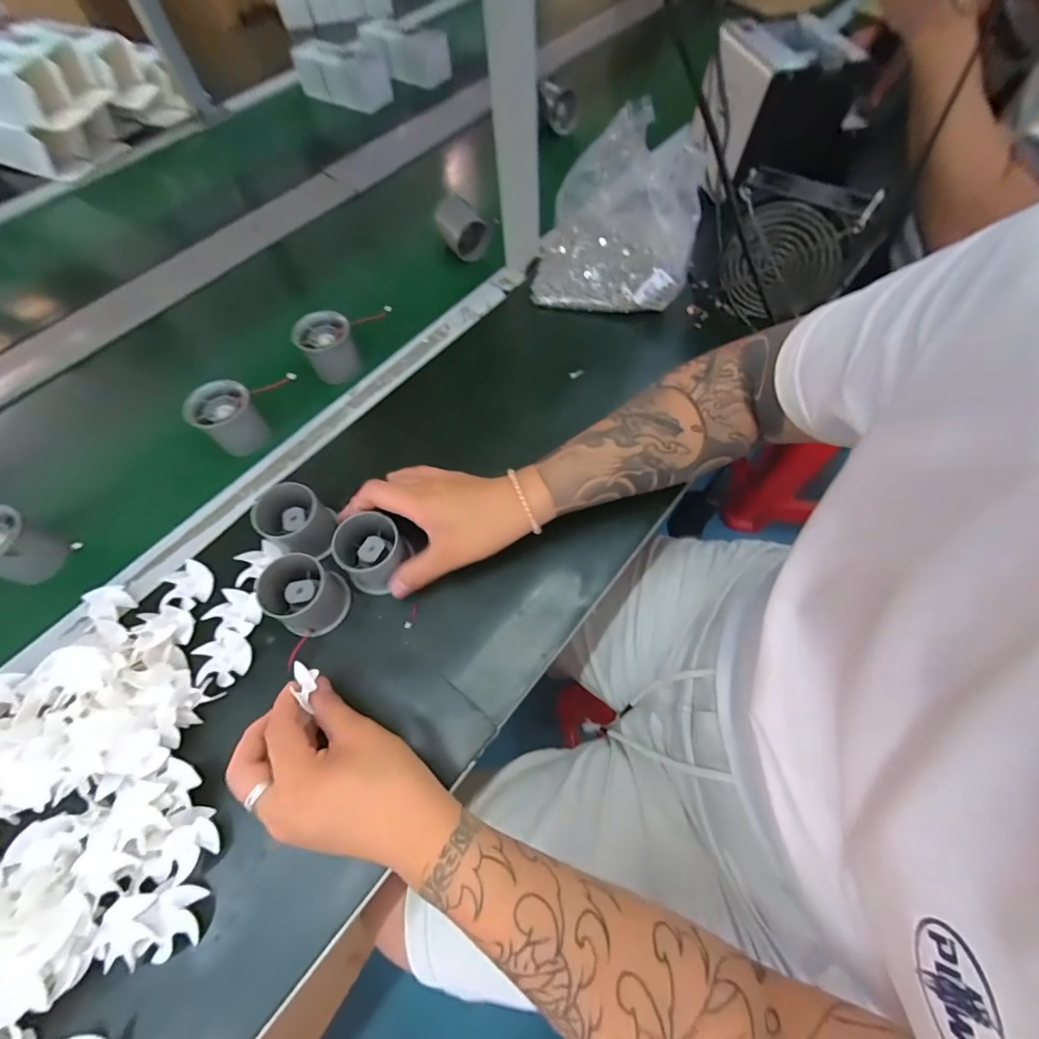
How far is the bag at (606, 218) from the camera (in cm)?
52.1
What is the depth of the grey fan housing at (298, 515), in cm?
39.3
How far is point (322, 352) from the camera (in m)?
0.471
